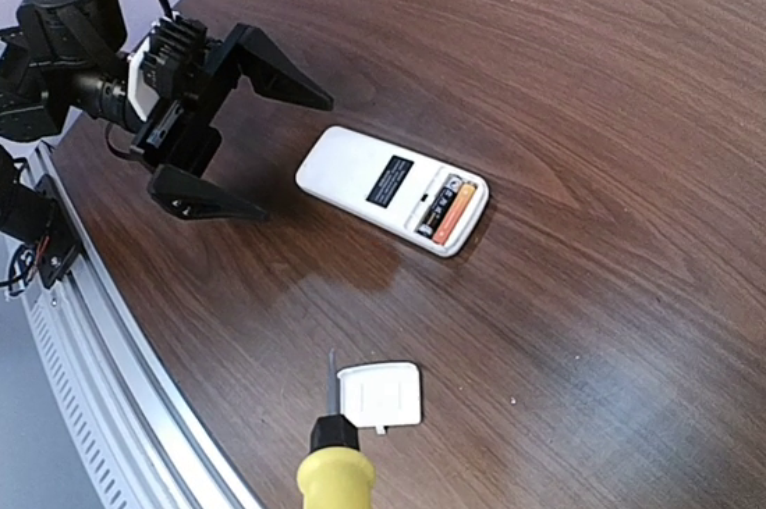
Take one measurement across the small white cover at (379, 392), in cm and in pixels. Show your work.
Physical size ≈ 4.2 cm
Edge pixels: (377, 362), (383, 432)
Size in the image = √((383 − 377)² + (432 − 362)²) = 70 px
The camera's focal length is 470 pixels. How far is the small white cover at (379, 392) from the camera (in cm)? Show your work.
Distance from the camera = focal length × physical size ÷ size in the image = 470 × 4.2 ÷ 70 = 28.2 cm
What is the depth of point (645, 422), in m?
0.202
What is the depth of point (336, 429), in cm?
11.9
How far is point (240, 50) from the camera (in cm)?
29.5
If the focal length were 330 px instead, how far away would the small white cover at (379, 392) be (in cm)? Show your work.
Distance from the camera = focal length × physical size ÷ size in the image = 330 × 4.2 ÷ 70 = 19.8 cm
